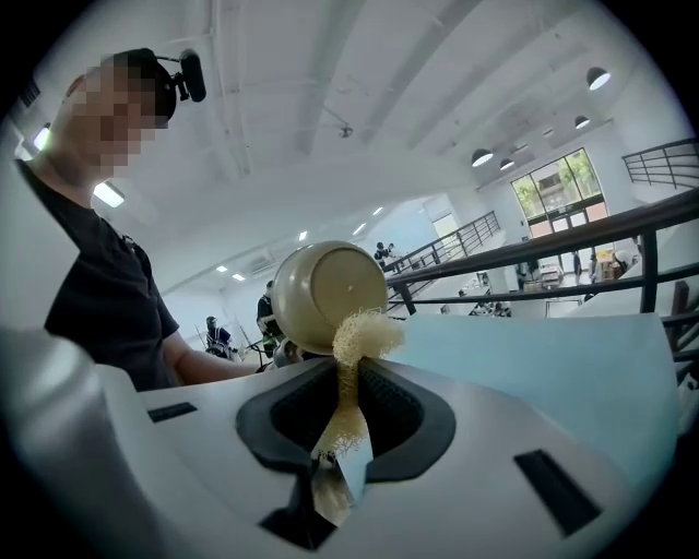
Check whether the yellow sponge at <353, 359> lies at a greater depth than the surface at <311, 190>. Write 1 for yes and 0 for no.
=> 0
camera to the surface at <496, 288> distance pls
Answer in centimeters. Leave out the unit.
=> 472.8
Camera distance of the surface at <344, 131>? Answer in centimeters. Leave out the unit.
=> 177.4
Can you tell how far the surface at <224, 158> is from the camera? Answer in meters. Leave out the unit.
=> 1.732
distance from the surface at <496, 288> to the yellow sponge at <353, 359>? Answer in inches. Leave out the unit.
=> 280.8
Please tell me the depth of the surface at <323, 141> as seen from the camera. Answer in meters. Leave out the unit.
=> 2.591
